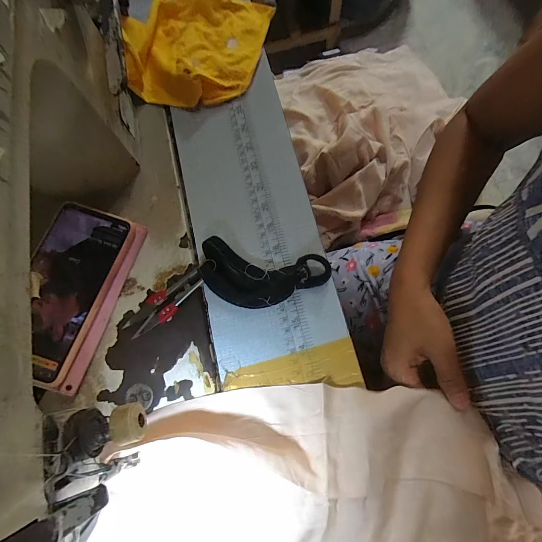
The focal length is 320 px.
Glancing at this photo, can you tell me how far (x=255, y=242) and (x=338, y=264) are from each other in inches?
6.29

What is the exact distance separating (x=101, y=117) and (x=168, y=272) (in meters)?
0.14

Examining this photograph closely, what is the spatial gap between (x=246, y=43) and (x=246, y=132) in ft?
0.39

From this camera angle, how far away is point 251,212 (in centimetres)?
33.2

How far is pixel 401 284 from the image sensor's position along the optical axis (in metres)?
0.29

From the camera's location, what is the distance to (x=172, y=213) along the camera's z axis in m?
0.33

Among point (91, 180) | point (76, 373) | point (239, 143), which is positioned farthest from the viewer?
point (239, 143)

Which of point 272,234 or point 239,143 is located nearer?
point 272,234

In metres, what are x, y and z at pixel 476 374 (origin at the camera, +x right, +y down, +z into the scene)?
(0.183, 0.093, 0.274)

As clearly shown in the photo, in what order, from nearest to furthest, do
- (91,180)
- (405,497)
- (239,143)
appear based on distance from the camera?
(405,497)
(91,180)
(239,143)

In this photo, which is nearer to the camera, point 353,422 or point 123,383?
point 353,422

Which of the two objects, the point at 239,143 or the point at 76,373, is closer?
the point at 76,373

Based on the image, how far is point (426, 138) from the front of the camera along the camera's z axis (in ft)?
1.69

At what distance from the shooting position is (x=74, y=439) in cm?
15.1

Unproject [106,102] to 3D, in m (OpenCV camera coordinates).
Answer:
(-0.151, -0.154, 0.301)

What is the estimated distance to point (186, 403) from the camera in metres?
0.28

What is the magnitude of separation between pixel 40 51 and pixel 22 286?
6.64 inches

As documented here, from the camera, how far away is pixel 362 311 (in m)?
0.41

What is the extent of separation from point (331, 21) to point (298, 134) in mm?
1040

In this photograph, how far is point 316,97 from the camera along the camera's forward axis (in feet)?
1.95

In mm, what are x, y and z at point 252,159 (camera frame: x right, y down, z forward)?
(-19, -120, 350)

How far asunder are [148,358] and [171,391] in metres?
0.04

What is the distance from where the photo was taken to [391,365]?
0.28 m
